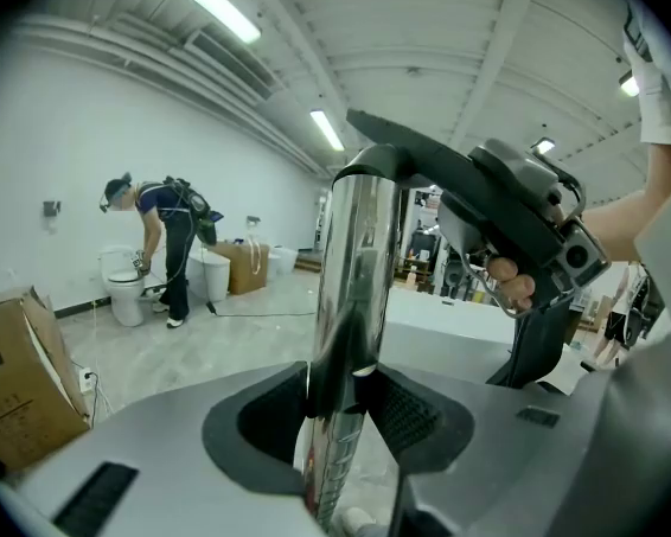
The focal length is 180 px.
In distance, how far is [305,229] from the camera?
4989 mm

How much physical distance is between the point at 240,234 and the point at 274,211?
1.03m

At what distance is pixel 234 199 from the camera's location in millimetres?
2595

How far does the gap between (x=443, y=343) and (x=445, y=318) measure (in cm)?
22.8

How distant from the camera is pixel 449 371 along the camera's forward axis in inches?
30.17

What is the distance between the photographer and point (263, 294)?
2313 millimetres

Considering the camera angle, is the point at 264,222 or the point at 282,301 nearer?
the point at 282,301

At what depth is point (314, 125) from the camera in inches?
105.73

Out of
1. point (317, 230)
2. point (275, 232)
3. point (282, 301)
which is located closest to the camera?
point (282, 301)

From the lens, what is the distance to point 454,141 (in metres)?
2.23

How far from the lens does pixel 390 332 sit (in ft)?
2.73

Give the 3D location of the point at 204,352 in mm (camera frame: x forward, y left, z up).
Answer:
(1048, 946, -602)

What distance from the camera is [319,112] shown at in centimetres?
193.2

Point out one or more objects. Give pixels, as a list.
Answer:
- chrome vacuum wand (355, 283)
- black nozzle (428, 170)

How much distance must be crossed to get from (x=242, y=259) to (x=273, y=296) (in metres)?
0.63

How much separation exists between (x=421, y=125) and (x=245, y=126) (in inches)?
109.47

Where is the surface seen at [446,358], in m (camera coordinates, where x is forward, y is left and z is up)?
(0.767, -0.566, -0.456)

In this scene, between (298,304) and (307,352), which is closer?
(307,352)
